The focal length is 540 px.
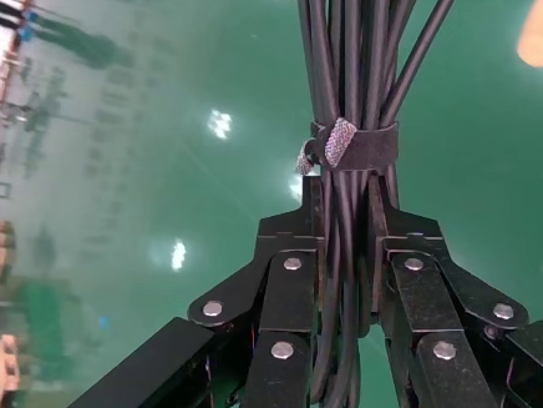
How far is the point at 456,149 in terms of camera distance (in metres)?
0.62

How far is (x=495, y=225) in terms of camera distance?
22.58 inches

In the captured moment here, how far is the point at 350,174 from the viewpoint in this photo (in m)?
0.14

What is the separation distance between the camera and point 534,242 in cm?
53.5

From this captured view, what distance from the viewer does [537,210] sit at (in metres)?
0.53

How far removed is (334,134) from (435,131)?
548 mm

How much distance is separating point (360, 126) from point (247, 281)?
0.05 m

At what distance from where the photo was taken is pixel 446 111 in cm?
63.9

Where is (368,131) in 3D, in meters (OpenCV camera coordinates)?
(0.025, -0.019, 0.139)

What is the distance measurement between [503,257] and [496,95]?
7.10 inches

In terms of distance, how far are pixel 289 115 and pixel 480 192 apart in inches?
17.25

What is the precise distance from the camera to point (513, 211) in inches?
21.90

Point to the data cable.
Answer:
(369, 4)

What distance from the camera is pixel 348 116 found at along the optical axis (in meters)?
0.14

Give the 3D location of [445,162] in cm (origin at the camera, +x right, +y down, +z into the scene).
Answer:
(20.9, -4.9, 63.5)
